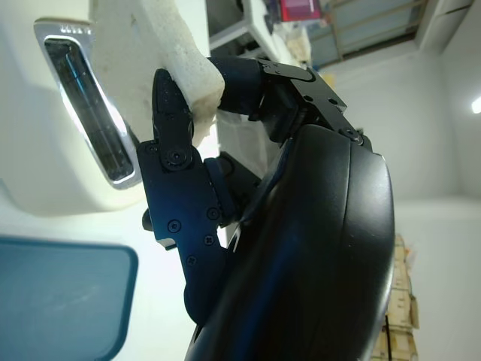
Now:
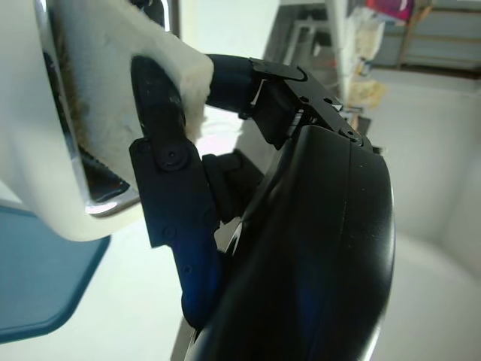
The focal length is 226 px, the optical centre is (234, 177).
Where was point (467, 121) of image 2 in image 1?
[423, 75]
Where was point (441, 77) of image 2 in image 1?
[381, 50]
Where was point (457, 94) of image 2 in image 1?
[402, 57]
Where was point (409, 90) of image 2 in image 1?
[360, 72]
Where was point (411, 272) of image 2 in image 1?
[448, 229]
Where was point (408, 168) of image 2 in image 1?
[394, 136]
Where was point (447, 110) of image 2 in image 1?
[401, 73]
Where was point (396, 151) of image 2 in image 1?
[376, 126]
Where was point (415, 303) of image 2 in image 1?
[468, 257]
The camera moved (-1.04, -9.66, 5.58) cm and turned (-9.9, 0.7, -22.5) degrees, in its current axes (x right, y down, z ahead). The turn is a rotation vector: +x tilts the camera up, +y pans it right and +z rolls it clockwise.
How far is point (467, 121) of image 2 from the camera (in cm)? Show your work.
Same point in image 1: (423, 75)
Lens distortion: too large to triangulate
Estimated depth ≈ 350.5 cm
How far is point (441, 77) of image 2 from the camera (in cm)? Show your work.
Same point in image 1: (381, 50)
Lens distortion: too large to triangulate
Estimated depth ≈ 377.2 cm
